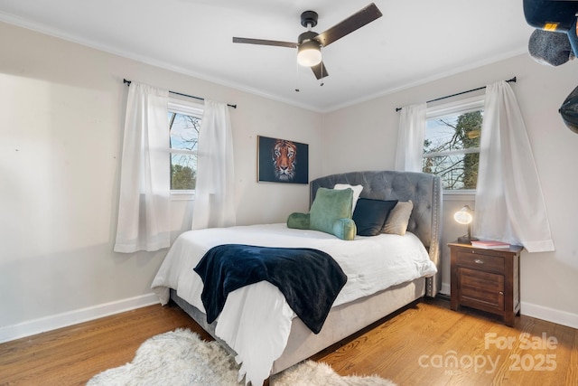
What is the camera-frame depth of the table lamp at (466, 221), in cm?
257.2
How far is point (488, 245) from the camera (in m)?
2.423
